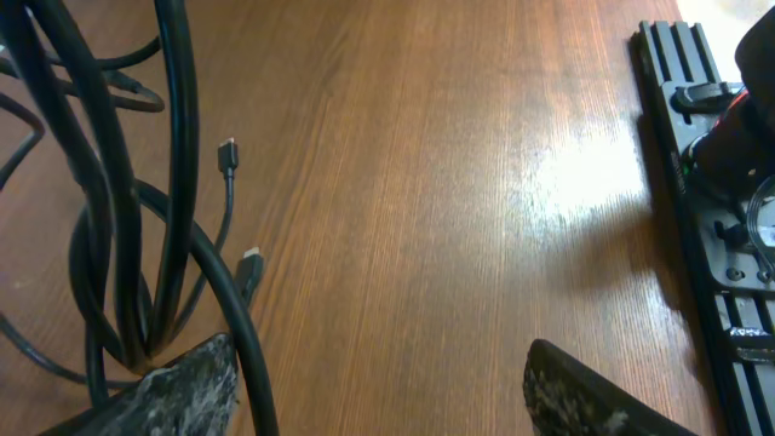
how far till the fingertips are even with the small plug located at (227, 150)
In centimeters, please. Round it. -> 30cm.
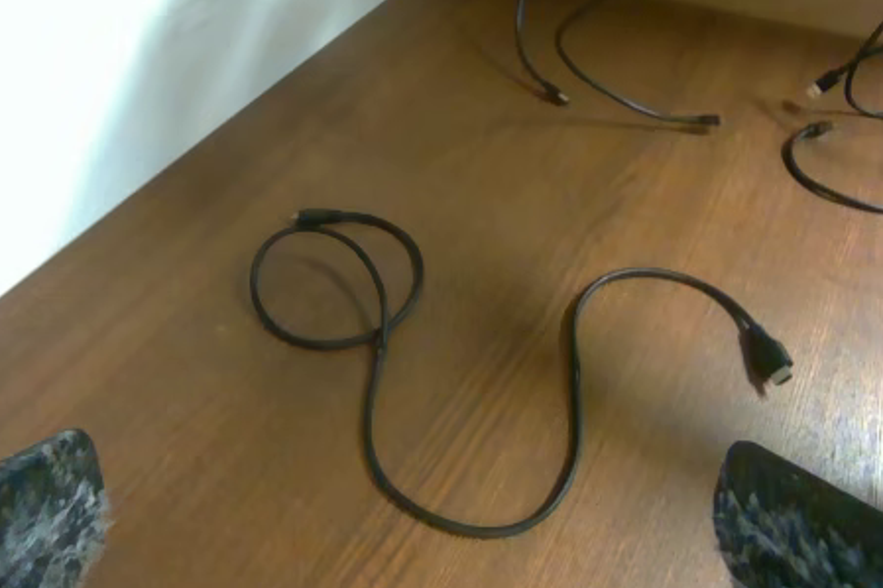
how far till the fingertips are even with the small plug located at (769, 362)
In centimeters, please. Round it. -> 31cm.
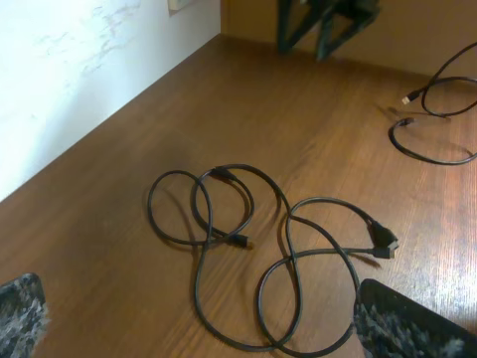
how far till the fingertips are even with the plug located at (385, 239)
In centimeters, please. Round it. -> 30cm.
